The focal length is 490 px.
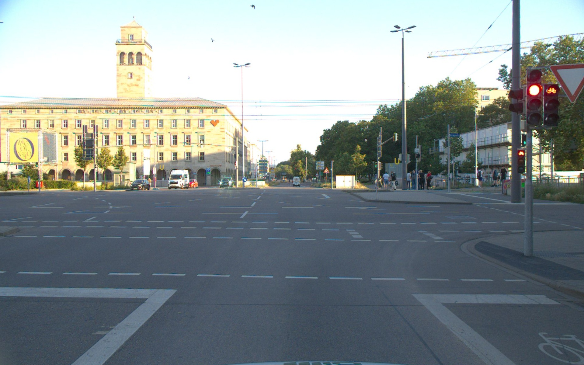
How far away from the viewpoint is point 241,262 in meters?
8.92

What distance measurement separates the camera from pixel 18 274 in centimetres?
762

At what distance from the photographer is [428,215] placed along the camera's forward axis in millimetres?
18490

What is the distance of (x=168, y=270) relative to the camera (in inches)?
317

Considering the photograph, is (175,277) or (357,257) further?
(357,257)

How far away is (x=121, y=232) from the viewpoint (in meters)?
13.1

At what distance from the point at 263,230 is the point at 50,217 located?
28.6 ft

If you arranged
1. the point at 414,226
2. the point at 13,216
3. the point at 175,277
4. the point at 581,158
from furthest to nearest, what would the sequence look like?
the point at 581,158
the point at 13,216
the point at 414,226
the point at 175,277

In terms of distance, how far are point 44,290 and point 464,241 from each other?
9.57 m

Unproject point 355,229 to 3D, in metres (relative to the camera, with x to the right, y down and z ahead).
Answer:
(1.71, 1.40, 14.37)

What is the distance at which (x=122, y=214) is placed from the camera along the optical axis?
62.3ft

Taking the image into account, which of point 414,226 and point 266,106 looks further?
point 266,106

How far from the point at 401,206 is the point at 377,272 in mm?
15230

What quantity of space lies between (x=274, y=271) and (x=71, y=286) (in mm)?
3093

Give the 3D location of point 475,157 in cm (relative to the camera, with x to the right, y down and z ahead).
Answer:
(2582, -301, 7076)

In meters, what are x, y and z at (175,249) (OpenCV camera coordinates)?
(-2.56, 1.40, 10.35)

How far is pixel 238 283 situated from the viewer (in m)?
7.23

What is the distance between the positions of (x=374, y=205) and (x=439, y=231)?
9.39m

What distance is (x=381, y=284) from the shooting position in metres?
7.33

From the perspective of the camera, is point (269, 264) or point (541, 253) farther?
point (541, 253)

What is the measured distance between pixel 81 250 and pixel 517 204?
19491mm

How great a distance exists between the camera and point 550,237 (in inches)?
504

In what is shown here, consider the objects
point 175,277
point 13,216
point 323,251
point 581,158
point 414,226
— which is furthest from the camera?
point 581,158
